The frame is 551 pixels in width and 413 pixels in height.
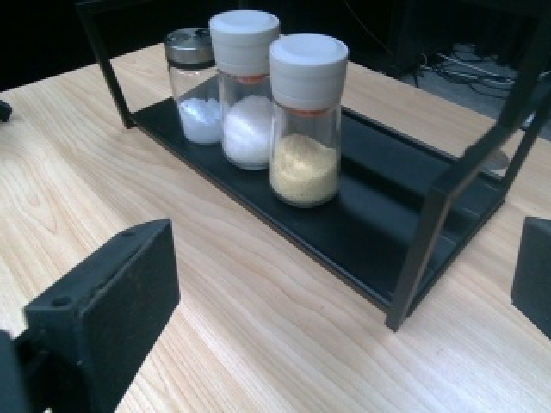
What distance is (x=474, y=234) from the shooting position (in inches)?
12.31

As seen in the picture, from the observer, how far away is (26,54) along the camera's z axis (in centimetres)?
131.6

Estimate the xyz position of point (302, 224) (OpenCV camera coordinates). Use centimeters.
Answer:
(2.4, 1.6, 32.5)

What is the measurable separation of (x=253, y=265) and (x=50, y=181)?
0.785 ft

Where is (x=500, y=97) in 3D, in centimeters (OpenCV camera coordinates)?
(115.6, -56.3, 182.5)

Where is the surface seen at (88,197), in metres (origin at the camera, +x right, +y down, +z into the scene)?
(-0.180, -0.009, 0.377)

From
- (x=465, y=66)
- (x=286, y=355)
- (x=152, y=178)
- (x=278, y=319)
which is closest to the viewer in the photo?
(x=286, y=355)

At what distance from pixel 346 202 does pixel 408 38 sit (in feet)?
5.528

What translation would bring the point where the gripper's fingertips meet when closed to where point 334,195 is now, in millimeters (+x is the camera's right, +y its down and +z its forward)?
(38, -19, 238)

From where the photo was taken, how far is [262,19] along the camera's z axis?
0.993 feet

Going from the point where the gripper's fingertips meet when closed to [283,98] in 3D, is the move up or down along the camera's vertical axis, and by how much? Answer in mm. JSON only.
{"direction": "up", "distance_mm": 86}

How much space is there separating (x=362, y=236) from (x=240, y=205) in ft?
0.392

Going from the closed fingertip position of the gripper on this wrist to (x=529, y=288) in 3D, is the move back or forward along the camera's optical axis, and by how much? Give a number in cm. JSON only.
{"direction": "back", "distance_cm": 2.5}

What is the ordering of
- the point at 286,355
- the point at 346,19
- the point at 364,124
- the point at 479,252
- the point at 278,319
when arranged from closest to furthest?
the point at 286,355 → the point at 278,319 → the point at 479,252 → the point at 364,124 → the point at 346,19

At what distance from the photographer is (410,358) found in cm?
23.7

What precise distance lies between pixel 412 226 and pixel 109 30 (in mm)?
1550

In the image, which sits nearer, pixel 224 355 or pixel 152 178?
pixel 224 355

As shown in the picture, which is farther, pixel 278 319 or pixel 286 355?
pixel 278 319

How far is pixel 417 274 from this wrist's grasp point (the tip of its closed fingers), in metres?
0.122

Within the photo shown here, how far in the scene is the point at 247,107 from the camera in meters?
0.331

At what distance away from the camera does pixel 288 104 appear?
26.9cm

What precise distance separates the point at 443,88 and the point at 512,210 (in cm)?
179.8

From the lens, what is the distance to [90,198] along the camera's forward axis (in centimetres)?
37.6

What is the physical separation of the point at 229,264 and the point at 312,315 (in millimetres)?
82

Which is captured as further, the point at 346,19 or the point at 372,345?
the point at 346,19

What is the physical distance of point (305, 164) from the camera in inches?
11.91

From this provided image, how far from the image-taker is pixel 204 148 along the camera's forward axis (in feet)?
1.334
